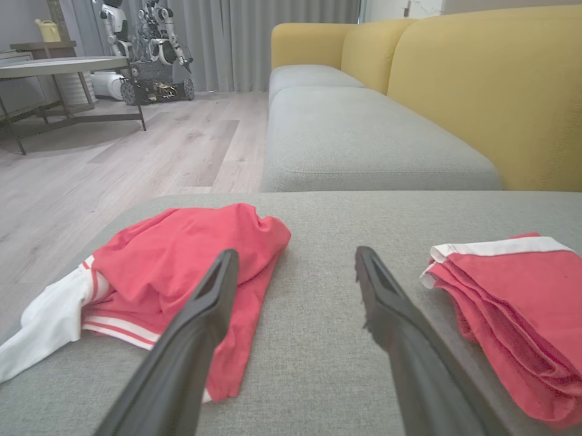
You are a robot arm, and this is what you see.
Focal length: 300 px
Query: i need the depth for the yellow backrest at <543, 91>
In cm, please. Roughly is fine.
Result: 62
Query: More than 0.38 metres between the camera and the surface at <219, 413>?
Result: No
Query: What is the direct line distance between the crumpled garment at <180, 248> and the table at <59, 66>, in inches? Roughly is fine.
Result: 78
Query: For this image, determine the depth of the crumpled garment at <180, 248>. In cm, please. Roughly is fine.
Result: 26
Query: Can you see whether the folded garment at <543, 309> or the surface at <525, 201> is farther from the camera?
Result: surface at <525, 201>
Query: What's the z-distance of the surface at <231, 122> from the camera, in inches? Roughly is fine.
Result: 92
